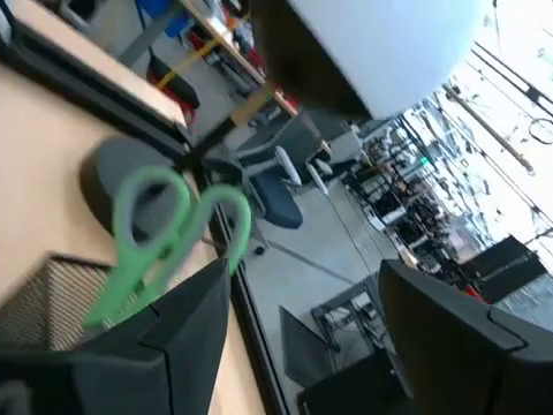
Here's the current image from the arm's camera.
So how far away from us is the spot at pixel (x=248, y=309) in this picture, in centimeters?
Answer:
I'd say 44cm.
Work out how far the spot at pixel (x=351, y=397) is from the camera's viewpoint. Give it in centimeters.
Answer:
The camera is 188cm from the spot at pixel (x=351, y=397).
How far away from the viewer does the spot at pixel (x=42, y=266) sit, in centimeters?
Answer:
It's roughly 17cm from the lens.
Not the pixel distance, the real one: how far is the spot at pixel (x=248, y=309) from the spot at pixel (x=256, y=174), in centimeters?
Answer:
Looks like 179cm.
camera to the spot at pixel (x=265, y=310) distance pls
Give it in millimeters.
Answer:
2213mm or so.
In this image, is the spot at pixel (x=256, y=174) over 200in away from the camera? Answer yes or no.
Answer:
no
